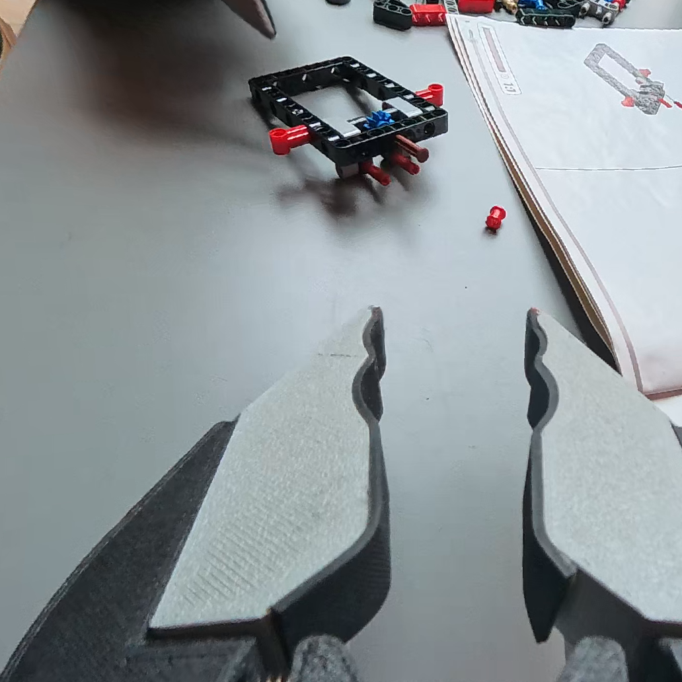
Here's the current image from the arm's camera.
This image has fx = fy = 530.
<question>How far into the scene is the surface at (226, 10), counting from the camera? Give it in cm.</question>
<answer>32.5</answer>
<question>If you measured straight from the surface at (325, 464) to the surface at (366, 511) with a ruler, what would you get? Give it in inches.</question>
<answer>0.5</answer>
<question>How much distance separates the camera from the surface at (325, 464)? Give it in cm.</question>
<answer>8.7</answer>
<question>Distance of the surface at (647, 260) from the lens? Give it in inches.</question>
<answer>8.3</answer>
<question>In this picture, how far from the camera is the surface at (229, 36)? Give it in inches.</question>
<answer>12.3</answer>
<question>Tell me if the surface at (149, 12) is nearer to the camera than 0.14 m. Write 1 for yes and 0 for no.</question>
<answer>0</answer>
